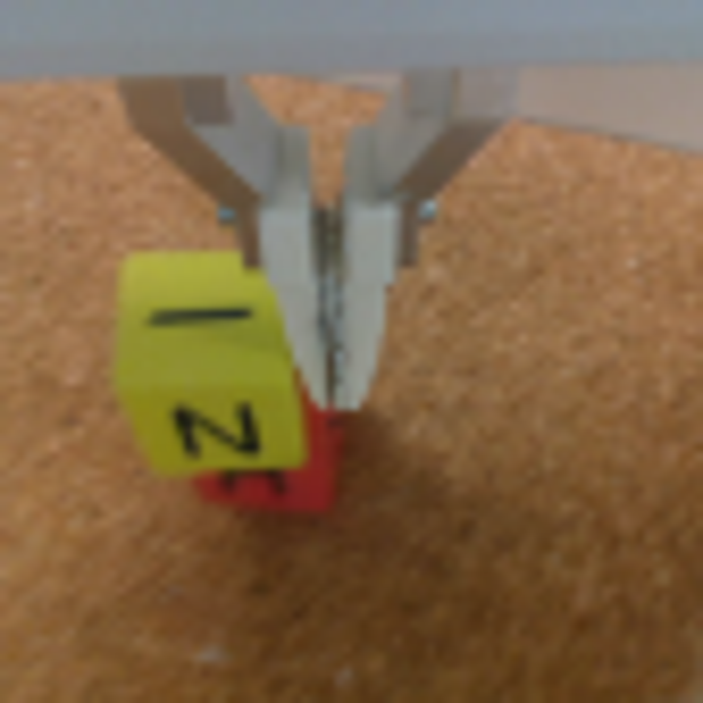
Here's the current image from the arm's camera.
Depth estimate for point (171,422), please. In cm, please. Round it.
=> I'd estimate 17 cm.
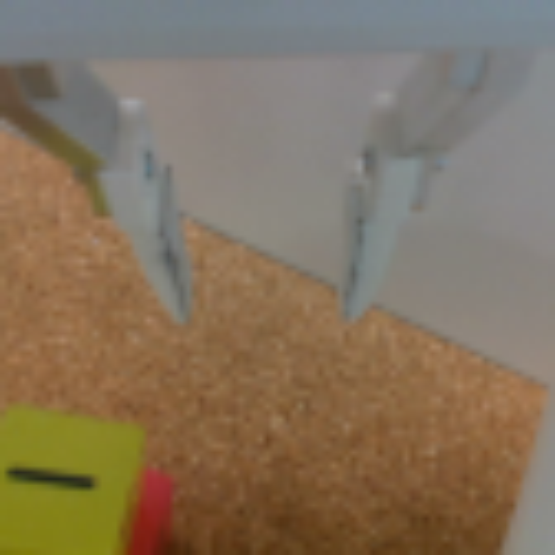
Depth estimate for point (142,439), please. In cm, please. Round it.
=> I'd estimate 17 cm.
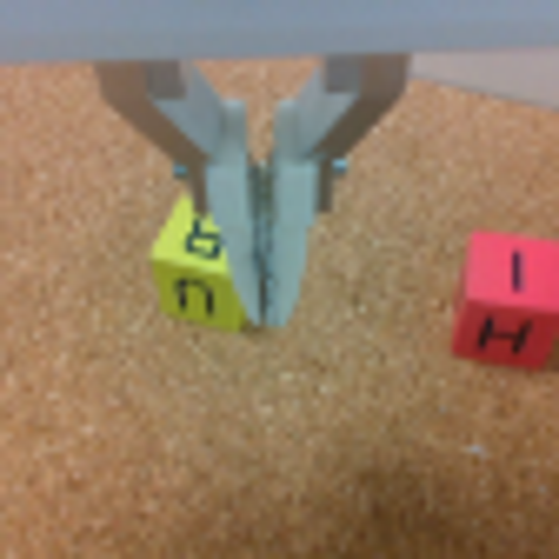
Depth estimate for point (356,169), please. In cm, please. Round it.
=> I'd estimate 34 cm.
